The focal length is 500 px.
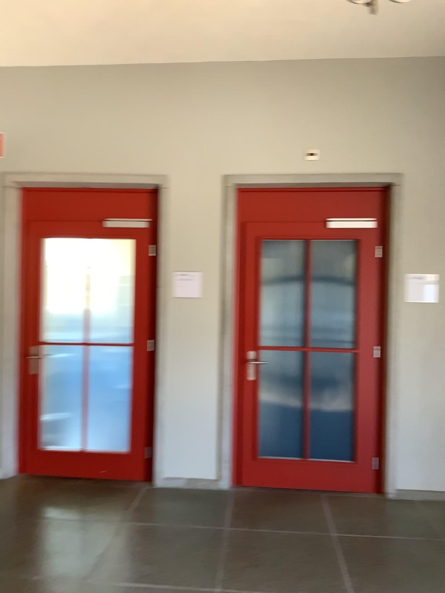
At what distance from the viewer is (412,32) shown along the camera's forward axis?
3402 mm

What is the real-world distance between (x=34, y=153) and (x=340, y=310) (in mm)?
2786

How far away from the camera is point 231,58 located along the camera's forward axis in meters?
3.89

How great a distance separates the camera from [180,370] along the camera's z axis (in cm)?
398

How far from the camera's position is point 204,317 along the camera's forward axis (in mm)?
3945

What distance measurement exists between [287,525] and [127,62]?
3.66 meters

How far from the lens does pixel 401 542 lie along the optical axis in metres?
3.09

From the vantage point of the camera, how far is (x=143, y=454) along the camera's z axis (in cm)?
405

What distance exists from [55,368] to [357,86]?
10.9 ft

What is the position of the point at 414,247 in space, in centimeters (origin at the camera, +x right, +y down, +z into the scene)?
(146, -32, 375)

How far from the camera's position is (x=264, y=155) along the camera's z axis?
3922mm

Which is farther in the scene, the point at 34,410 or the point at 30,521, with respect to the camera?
the point at 34,410

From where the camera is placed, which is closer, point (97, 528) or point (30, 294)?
point (97, 528)

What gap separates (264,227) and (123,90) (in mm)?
1596

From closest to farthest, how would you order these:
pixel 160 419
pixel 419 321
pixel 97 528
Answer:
1. pixel 97 528
2. pixel 419 321
3. pixel 160 419

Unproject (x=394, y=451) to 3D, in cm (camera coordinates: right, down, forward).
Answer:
(133, 125, 382)

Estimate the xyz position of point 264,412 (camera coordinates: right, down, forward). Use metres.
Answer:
(0.34, 0.98, 3.97)

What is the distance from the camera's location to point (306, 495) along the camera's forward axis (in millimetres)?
3754

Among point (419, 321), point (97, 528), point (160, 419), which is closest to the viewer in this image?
point (97, 528)

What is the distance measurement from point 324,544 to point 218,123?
3098 mm

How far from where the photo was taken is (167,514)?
3.39m

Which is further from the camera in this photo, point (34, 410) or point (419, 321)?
point (34, 410)

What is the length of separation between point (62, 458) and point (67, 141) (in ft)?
8.59
